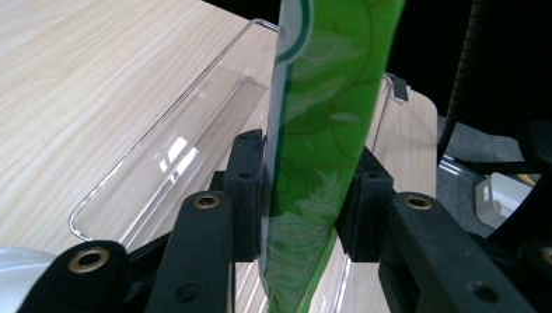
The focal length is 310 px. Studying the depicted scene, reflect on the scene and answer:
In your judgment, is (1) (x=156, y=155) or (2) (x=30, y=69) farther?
(2) (x=30, y=69)

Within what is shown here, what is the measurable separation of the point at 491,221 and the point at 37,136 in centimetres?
138.4

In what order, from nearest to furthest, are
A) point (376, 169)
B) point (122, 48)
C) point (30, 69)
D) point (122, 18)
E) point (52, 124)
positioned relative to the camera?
1. point (376, 169)
2. point (52, 124)
3. point (30, 69)
4. point (122, 48)
5. point (122, 18)

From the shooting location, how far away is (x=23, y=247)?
21.8 centimetres

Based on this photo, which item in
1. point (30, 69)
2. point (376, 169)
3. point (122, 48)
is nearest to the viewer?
point (376, 169)

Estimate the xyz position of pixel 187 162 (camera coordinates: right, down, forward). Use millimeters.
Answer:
(-85, 5, 290)

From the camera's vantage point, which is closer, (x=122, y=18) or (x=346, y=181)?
(x=346, y=181)

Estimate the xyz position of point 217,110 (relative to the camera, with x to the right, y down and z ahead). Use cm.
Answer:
(-6.4, -5.1, 33.6)

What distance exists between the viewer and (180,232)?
2.54 inches

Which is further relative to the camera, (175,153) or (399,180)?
(399,180)

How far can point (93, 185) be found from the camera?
25.6cm

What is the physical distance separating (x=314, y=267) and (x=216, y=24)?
0.41m

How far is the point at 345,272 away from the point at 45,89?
337 millimetres

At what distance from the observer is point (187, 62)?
36.8 cm

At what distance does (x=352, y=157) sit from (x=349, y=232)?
2.4 cm

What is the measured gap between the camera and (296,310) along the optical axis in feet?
0.35

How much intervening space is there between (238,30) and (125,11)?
149 millimetres

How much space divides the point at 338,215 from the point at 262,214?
0.071 ft

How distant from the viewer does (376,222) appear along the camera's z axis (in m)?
0.08

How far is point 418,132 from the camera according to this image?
395 millimetres

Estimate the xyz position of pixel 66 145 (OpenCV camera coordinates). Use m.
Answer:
(-0.188, -0.010, 0.271)

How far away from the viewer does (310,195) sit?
81 millimetres

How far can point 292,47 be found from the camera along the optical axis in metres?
0.06
